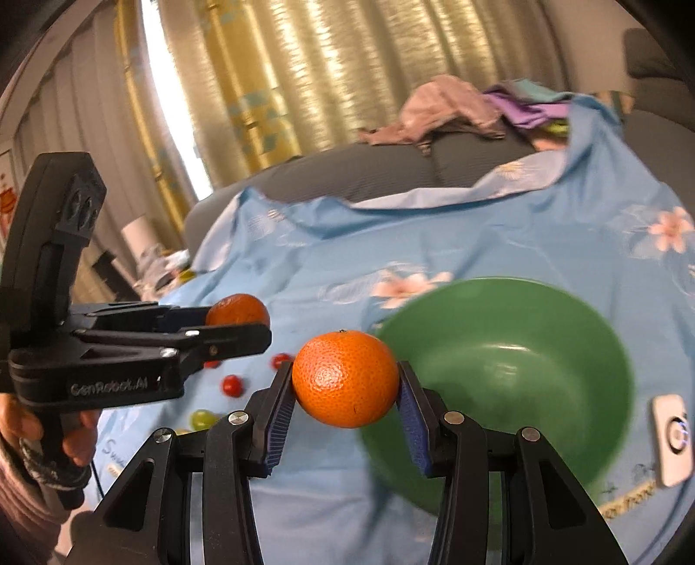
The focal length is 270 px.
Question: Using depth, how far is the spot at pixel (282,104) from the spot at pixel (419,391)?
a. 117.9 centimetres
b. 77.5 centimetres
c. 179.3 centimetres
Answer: a. 117.9 centimetres

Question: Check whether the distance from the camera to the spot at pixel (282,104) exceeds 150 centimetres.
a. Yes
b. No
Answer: b. No

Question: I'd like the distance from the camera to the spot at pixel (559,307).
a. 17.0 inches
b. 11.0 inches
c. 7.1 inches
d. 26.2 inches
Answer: c. 7.1 inches

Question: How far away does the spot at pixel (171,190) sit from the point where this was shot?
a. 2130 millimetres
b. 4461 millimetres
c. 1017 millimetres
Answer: c. 1017 millimetres

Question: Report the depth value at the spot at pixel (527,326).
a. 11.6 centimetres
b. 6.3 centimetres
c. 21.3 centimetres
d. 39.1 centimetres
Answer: c. 21.3 centimetres

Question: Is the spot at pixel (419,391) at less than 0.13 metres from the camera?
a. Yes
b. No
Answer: a. Yes

